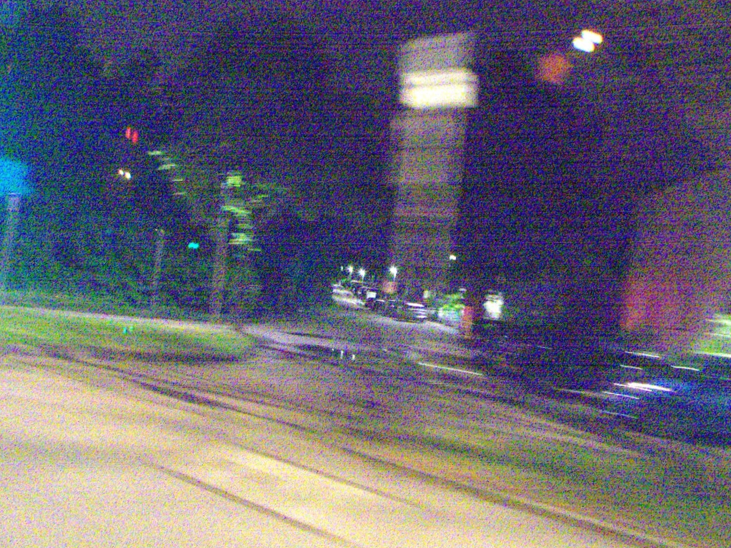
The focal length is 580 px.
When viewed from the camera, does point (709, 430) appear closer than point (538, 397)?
Yes

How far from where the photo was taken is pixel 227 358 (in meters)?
12.2

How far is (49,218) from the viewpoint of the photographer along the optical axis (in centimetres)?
2688

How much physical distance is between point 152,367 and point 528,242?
20.2 metres

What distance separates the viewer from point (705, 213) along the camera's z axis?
24.2 m

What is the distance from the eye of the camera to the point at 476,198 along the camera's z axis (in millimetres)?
30413

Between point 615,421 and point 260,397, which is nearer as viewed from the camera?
point 260,397

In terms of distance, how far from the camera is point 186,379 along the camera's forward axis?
8775 millimetres

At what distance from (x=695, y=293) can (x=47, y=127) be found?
33.3 metres

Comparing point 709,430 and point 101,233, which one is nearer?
point 709,430

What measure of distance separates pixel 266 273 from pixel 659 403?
42.7m

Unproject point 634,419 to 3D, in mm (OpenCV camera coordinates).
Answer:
(4593, 2403, 10037)

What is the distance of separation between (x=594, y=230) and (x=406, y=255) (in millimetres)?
10110

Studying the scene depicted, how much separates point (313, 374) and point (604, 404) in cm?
566

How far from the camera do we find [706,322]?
76.5ft

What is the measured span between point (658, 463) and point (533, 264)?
88.0 feet

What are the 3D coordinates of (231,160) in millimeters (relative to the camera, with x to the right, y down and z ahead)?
(-3429, -2797, 15008)

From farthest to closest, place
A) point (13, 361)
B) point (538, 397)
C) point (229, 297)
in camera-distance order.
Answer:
point (229, 297)
point (538, 397)
point (13, 361)

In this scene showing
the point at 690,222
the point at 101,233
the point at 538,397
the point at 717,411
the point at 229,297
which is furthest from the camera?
the point at 229,297

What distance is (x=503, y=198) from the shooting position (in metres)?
26.5

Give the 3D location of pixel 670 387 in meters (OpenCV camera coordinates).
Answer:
(5.18, 1.86, 10.02)

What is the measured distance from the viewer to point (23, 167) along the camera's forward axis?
3064 cm

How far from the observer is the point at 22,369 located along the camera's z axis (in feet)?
24.3
